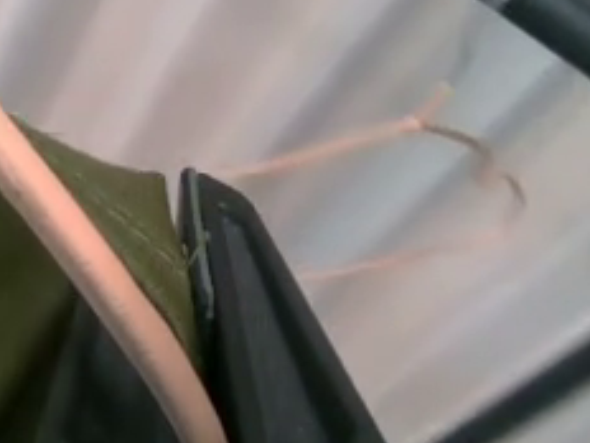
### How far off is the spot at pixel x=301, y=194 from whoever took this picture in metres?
1.24

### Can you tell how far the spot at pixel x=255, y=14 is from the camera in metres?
1.12

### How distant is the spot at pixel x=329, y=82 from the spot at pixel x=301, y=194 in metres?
0.18

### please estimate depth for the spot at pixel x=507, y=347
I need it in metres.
1.31

